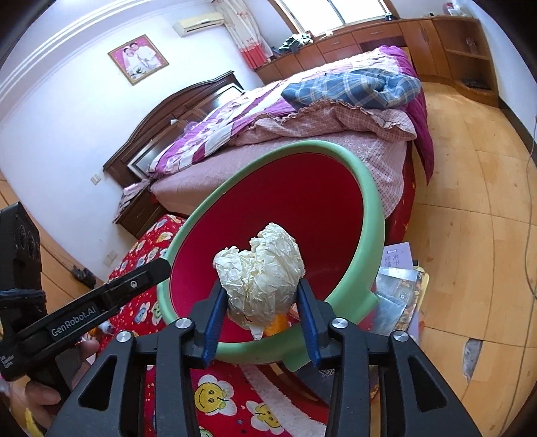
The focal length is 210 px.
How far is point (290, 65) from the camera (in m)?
2.246
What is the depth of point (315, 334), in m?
0.072
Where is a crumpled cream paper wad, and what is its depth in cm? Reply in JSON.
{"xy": [260, 272], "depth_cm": 10.2}
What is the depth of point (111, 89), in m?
1.398
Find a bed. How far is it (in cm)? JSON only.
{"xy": [302, 123], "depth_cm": 51.5}
